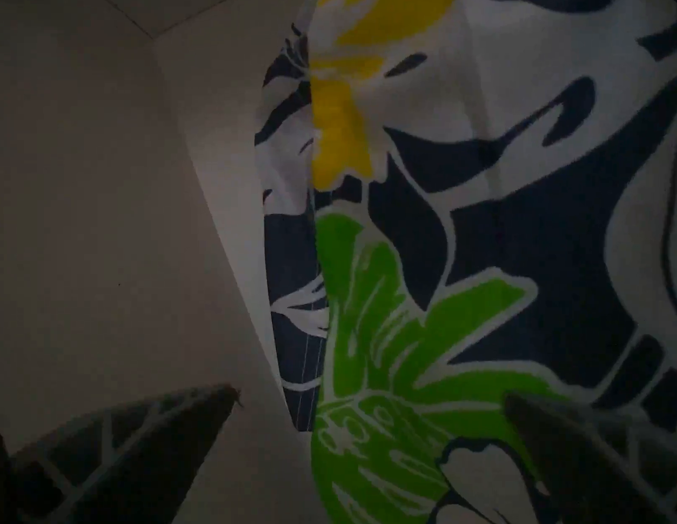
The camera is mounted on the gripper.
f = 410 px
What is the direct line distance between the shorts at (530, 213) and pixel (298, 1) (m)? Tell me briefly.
The shorts at (530, 213) and pixel (298, 1) are 0.311 m apart.
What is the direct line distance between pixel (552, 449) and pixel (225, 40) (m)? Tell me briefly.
Pixel (552, 449) and pixel (225, 40) are 0.375 m apart.
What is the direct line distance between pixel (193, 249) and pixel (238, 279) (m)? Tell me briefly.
Pixel (193, 249) and pixel (238, 279) are 0.051 m apart.
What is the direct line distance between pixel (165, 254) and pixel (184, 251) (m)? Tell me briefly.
Pixel (165, 254) and pixel (184, 251) are 0.022 m apart.
